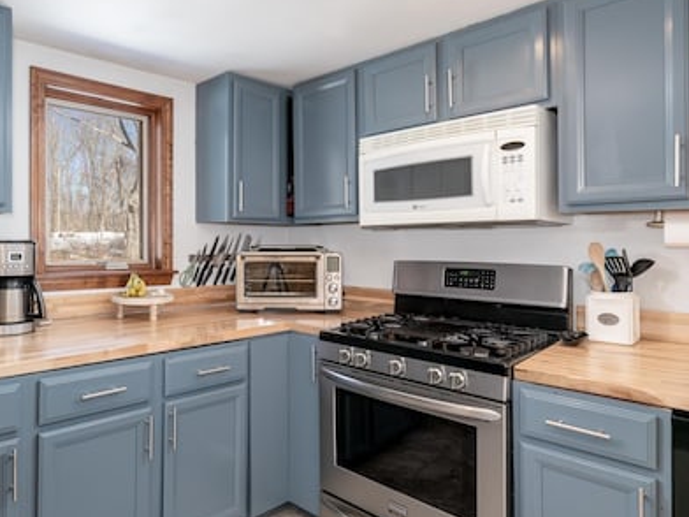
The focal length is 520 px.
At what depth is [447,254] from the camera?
2.74 m

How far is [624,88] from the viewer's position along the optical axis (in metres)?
1.96

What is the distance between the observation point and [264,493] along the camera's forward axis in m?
2.30

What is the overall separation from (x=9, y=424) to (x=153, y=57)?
179 cm

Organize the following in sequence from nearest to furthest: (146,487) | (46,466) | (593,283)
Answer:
(46,466), (146,487), (593,283)

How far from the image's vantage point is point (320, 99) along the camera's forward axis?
9.29 ft

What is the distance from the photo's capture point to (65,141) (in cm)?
242

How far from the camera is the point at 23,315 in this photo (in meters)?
1.90

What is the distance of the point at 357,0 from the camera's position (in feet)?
6.60

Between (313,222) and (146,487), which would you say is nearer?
(146,487)

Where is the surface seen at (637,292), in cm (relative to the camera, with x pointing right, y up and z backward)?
(113, -14, -224)

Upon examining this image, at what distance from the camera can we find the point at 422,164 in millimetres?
2356

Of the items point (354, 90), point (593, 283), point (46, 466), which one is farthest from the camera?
point (354, 90)

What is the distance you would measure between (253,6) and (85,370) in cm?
150

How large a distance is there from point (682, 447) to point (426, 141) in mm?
1425

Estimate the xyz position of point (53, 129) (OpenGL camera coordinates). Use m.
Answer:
(-1.44, 0.64, -2.37)

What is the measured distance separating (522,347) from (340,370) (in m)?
0.70

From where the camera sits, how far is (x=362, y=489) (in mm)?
2102

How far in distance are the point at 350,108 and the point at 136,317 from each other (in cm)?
152

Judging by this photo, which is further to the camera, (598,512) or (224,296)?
(224,296)

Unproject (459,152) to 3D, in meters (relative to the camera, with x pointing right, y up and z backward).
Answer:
(0.45, 0.44, -2.23)

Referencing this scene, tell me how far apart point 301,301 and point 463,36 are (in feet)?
4.61

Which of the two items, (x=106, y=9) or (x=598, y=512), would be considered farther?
(x=106, y=9)
